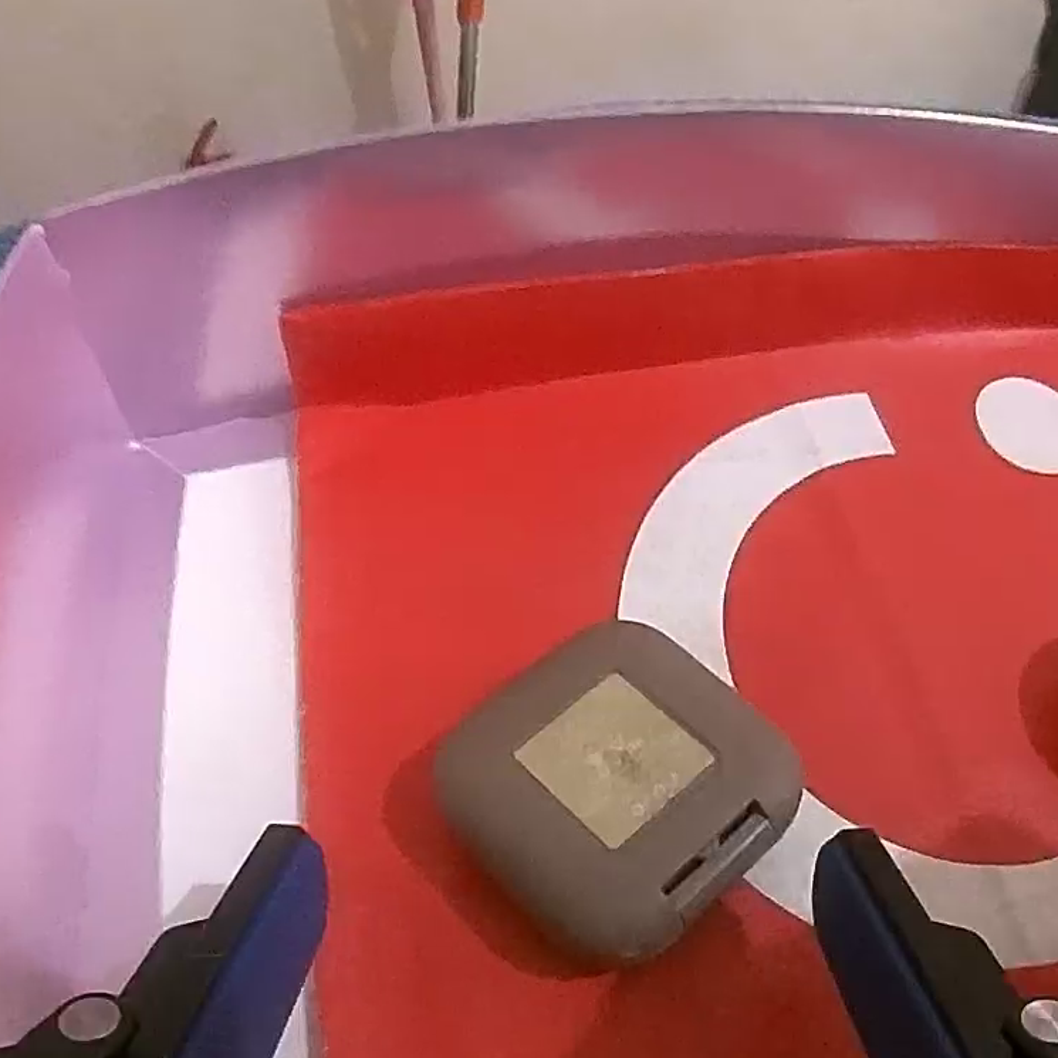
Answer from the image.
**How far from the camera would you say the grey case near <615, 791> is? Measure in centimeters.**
Estimated at 13.0 cm.

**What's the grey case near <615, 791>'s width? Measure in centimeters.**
My estimate is 4.8 cm.

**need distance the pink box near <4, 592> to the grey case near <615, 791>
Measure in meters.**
Around 0.110 m.

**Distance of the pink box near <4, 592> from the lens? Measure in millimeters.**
Depth: 132 mm.

